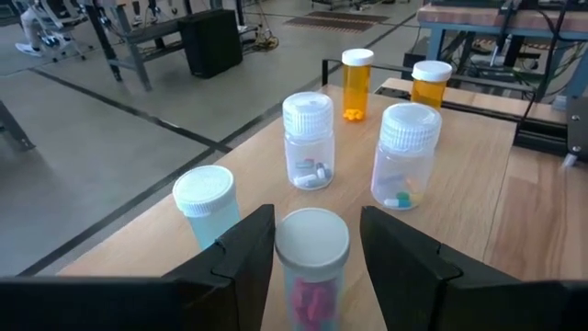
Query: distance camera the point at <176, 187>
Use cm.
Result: 12.7 centimetres
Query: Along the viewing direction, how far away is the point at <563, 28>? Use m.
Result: 1.060 metres
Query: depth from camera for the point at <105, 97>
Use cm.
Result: 276.5 centimetres
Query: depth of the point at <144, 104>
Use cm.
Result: 257.3 centimetres
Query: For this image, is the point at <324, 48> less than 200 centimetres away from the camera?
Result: nope
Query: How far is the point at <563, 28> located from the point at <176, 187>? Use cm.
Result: 146.9 centimetres
